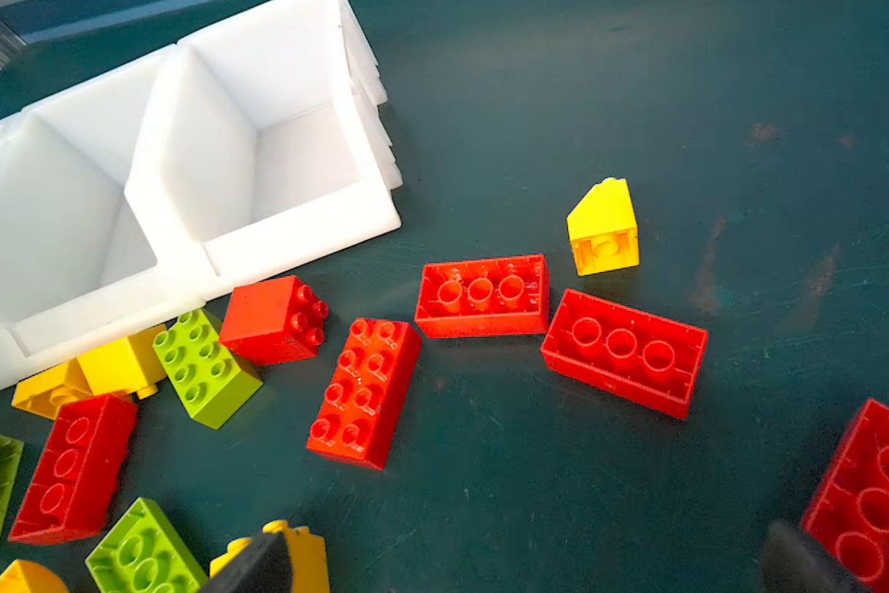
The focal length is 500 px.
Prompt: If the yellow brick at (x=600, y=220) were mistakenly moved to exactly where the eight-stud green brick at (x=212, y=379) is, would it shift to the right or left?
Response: Left.

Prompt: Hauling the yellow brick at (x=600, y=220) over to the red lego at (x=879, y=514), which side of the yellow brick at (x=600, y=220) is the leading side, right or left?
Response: Right.

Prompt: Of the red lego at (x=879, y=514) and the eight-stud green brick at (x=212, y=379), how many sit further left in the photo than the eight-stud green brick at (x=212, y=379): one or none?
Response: None.

